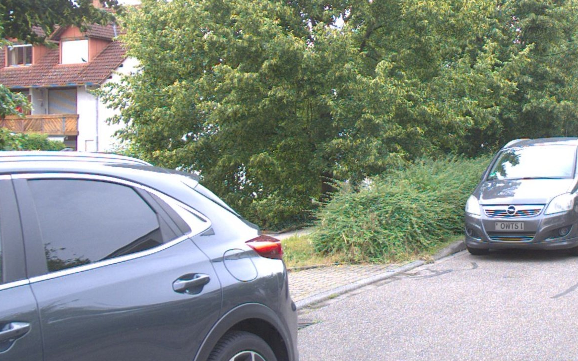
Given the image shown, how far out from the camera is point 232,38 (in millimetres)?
14608

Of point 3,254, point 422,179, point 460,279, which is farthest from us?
point 422,179

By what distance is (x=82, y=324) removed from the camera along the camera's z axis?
3018 millimetres

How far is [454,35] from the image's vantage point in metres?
15.3

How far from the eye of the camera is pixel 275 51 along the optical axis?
46.5ft

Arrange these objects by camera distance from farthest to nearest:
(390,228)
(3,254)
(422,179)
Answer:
(422,179) → (390,228) → (3,254)

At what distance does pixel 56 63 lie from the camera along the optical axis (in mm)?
47495

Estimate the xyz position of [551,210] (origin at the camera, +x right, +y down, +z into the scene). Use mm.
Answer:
(3488, 395, 10420)

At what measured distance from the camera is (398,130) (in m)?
14.3

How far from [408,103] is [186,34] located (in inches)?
170

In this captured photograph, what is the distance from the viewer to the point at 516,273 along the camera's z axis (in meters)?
9.62

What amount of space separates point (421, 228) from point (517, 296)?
383 cm

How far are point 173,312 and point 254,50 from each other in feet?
37.1

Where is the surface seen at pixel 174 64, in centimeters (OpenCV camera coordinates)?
(-226, -221, 1612)

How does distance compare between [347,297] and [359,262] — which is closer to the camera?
[347,297]

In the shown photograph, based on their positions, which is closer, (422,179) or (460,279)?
(460,279)

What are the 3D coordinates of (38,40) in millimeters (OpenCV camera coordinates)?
(-2474, -1331, 8181)

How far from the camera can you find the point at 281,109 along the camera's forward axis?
14616 millimetres

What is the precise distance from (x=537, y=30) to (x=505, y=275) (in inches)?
582

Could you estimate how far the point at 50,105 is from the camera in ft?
156

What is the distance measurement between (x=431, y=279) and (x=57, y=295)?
7.12m

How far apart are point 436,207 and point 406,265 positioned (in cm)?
182

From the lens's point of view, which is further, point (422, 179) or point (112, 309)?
point (422, 179)
